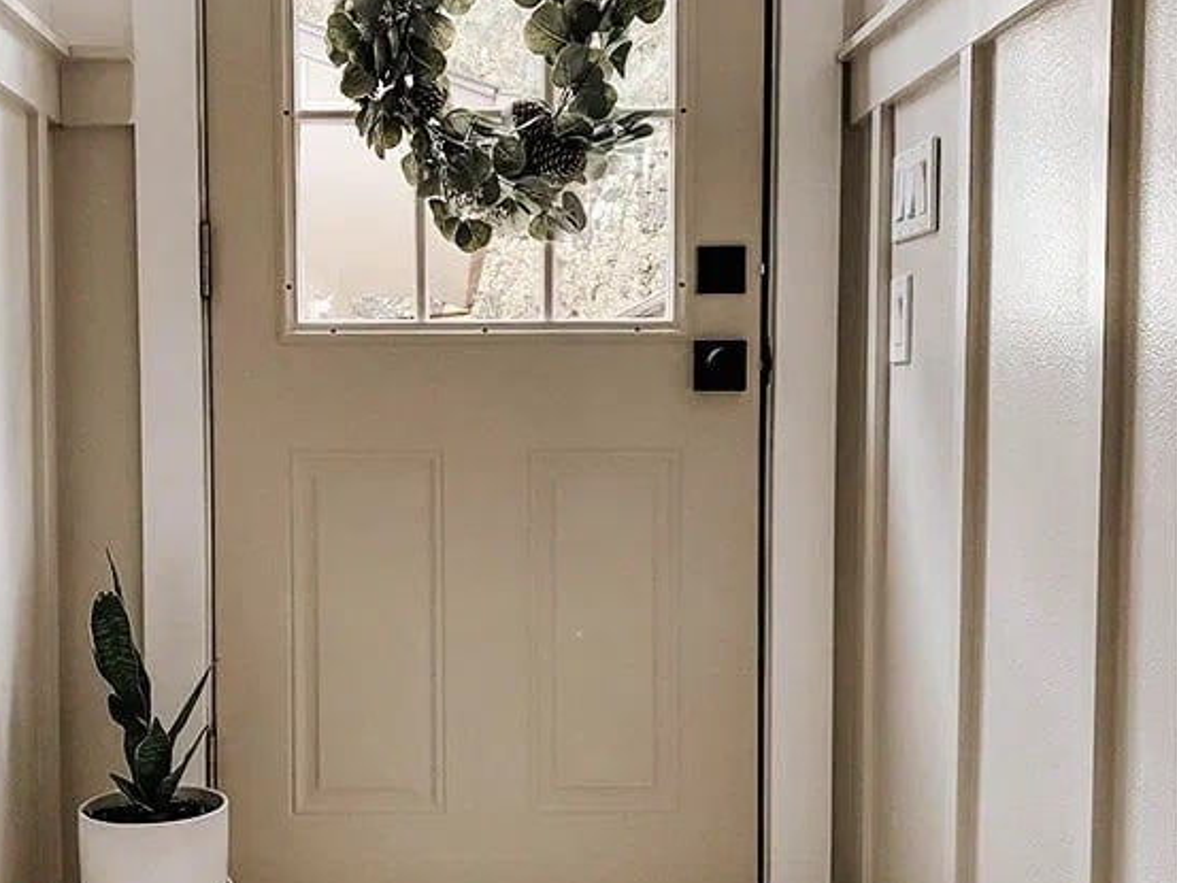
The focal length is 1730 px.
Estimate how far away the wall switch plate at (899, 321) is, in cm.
247.5
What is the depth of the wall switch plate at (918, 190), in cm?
237.1
